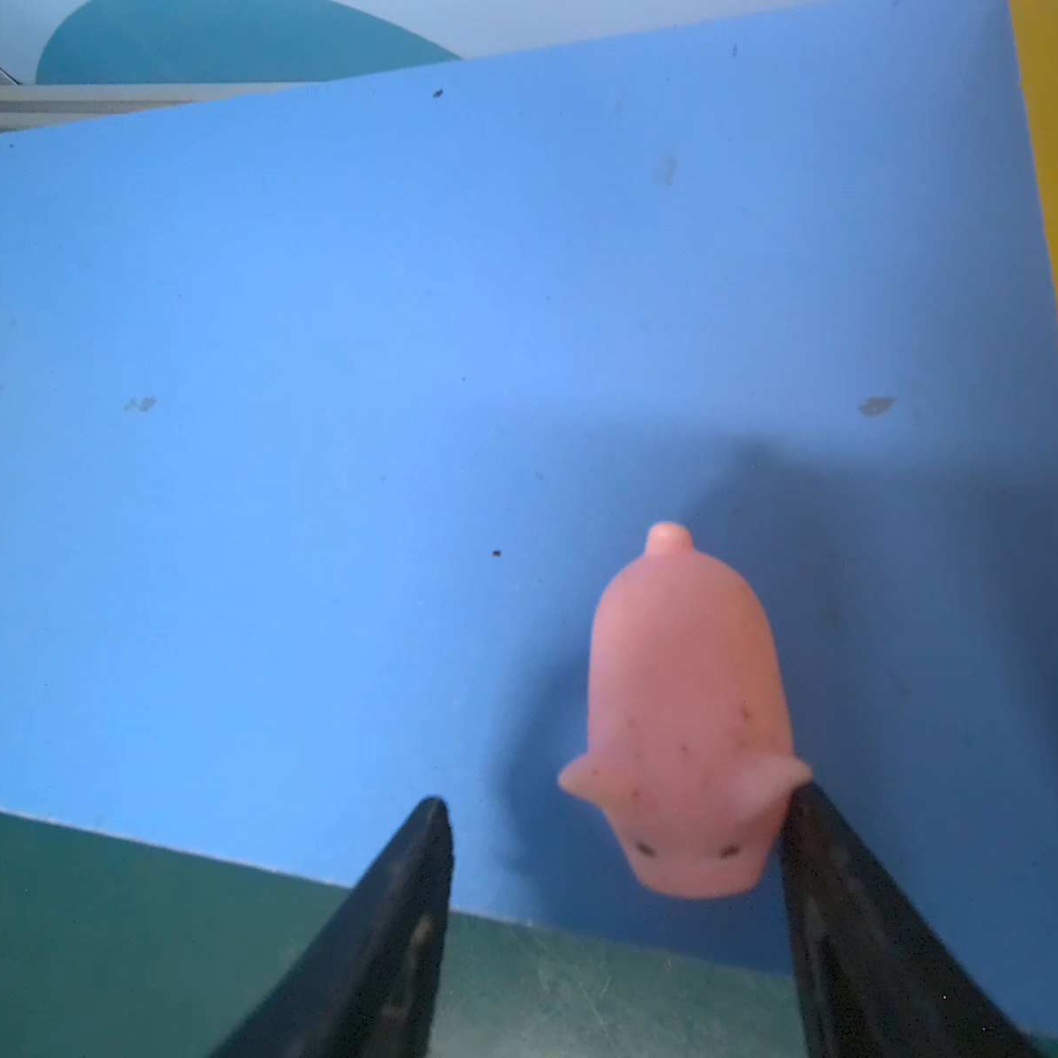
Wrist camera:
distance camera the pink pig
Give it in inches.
3.2 inches
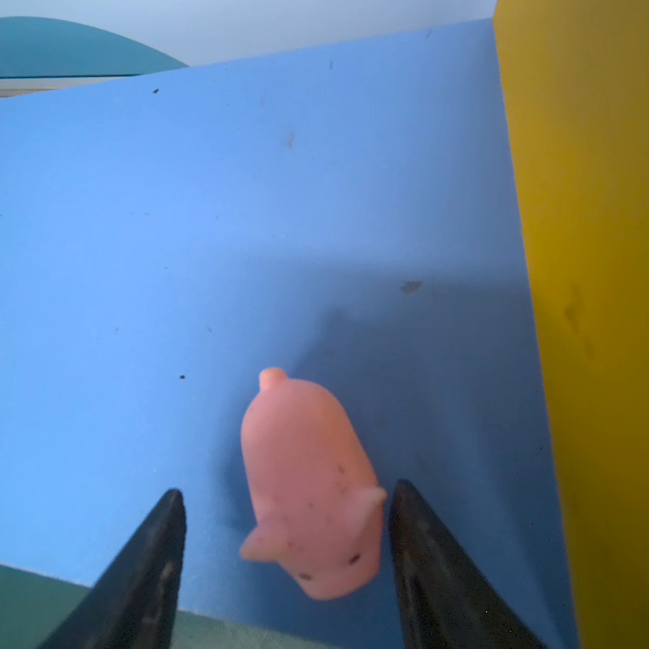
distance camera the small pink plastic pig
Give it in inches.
3.4 inches
